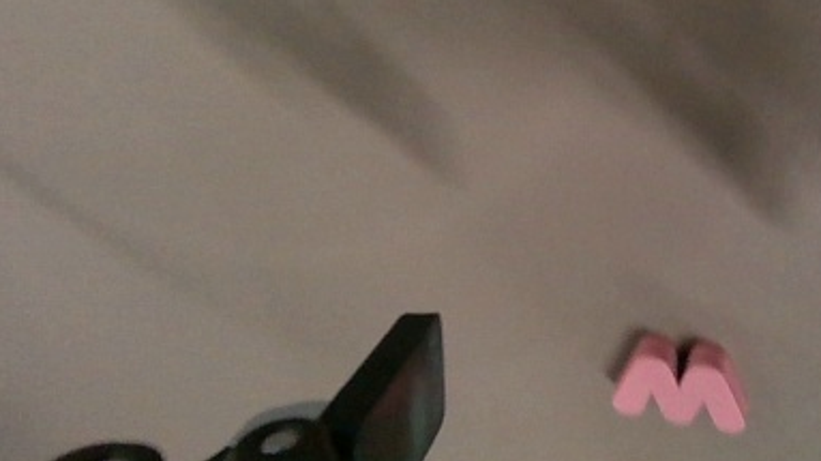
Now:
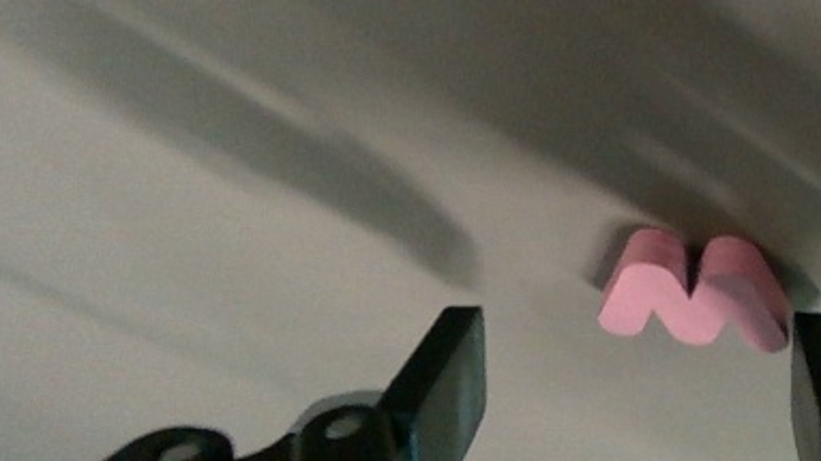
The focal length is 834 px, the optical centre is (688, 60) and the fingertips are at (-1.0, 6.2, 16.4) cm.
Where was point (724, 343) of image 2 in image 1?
[697, 425]
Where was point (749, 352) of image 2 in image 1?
[715, 433]
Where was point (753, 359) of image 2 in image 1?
[718, 438]
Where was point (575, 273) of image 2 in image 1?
[600, 370]
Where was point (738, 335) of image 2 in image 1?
[711, 417]
